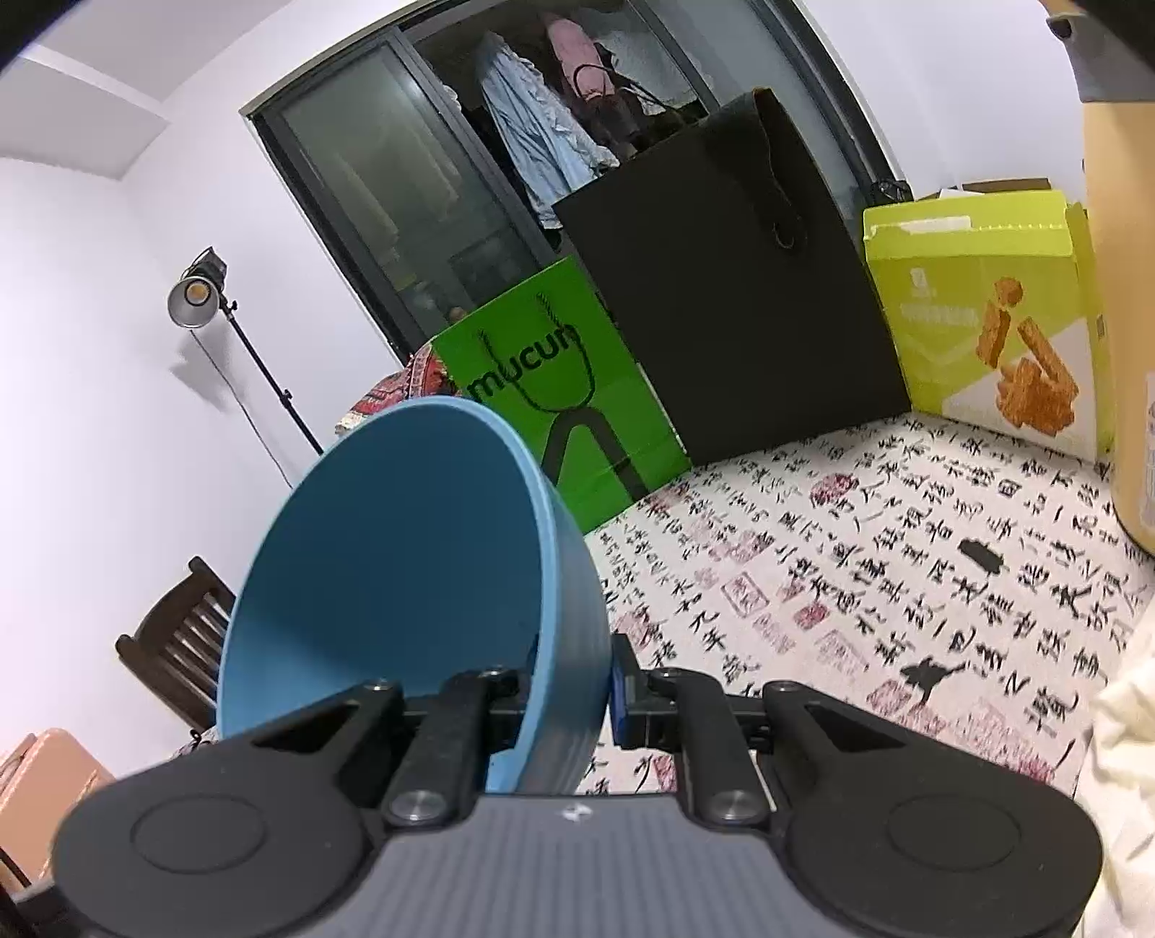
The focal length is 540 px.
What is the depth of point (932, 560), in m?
0.31
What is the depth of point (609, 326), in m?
0.54
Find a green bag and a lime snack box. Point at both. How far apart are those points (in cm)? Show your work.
Green bag: at (556, 405), depth ≈ 56.3 cm
Lime snack box: at (997, 311), depth ≈ 28.4 cm
Difference across the image ≈ 33.3 cm
Depth difference = 56.3 − 28.4 = 27.9 cm
Total distance = √(difference across the image² + depth difference²) = √(33.3² + 27.9²) = 43.4 cm
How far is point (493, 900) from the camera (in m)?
0.04
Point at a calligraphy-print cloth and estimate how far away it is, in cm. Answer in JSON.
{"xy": [867, 578], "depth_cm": 33.4}
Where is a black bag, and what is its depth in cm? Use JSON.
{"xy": [730, 304], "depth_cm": 47.5}
